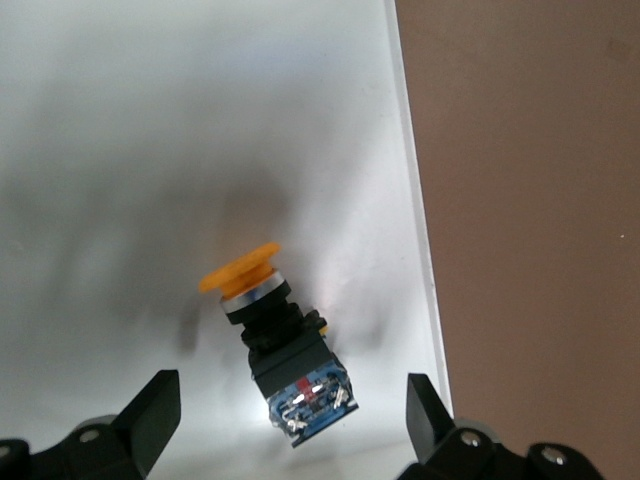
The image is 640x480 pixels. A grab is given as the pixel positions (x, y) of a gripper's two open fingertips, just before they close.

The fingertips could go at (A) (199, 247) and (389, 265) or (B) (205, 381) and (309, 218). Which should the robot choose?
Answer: B

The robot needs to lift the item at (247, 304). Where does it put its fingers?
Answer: [[226, 368], [340, 300]]

